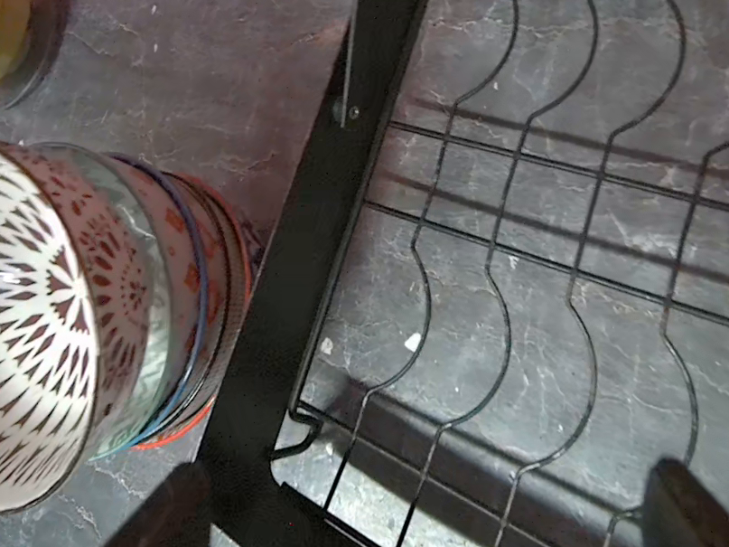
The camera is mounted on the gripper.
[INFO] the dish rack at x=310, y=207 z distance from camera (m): 0.260
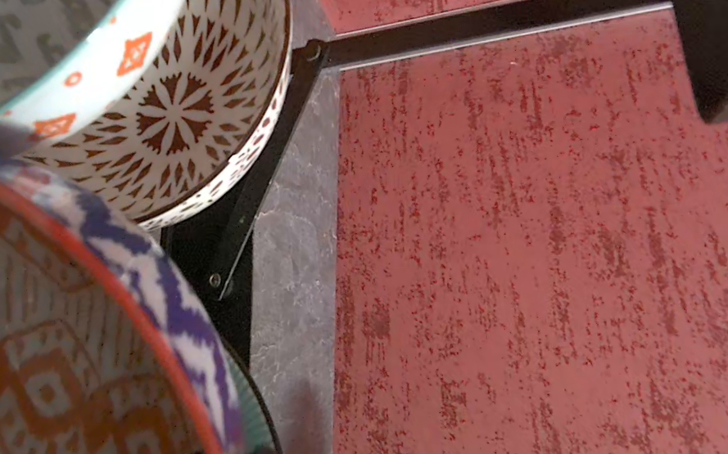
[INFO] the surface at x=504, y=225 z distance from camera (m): 0.662
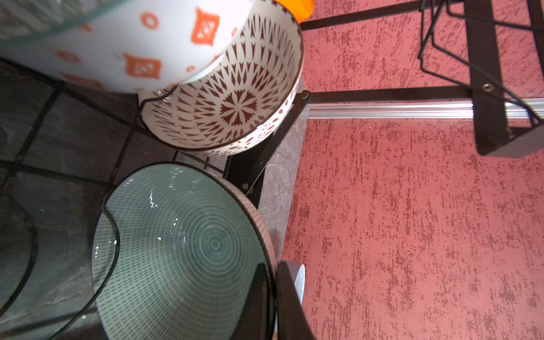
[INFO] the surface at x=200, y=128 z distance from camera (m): 0.155
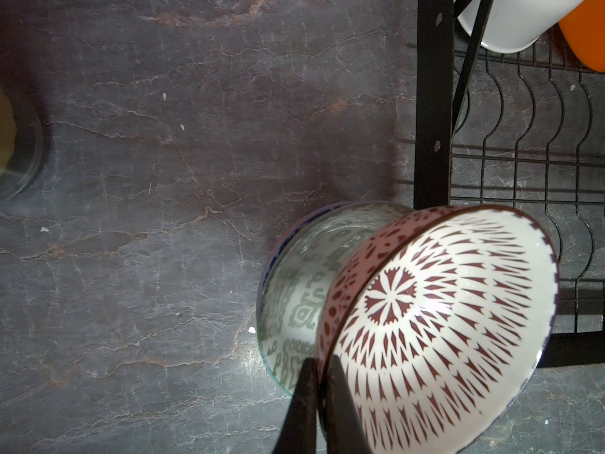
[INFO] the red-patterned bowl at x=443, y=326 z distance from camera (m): 0.140
